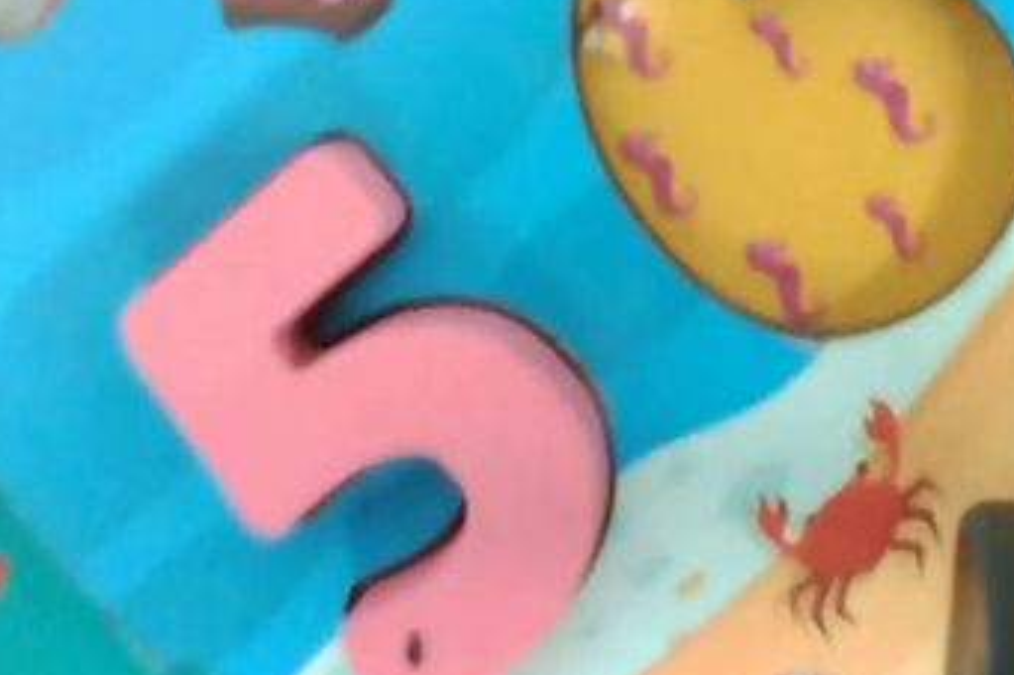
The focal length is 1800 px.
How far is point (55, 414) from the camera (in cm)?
12.4
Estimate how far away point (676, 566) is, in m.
0.121
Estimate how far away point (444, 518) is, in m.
0.121
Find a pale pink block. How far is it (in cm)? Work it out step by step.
Pixel: (450, 382)
Opposite edges: (248, 523), (527, 325)
Apparent size = √((527 − 248)² + (523 − 325)²) = 342 px
True size ≈ 2.2 cm
Depth = focal length × true size / apparent size = 1800 × 2.2 / 342 = 11.6 cm
